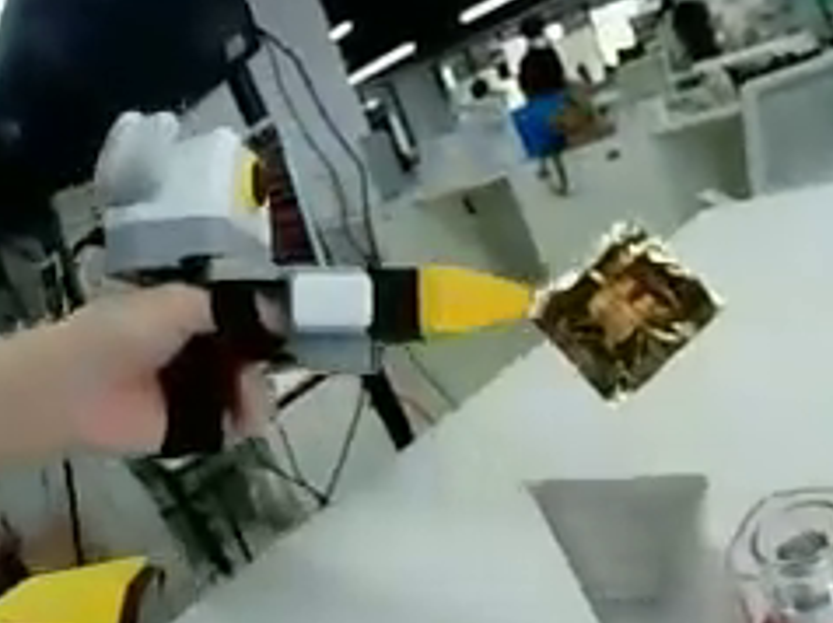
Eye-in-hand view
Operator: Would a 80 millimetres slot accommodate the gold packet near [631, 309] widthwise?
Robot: yes
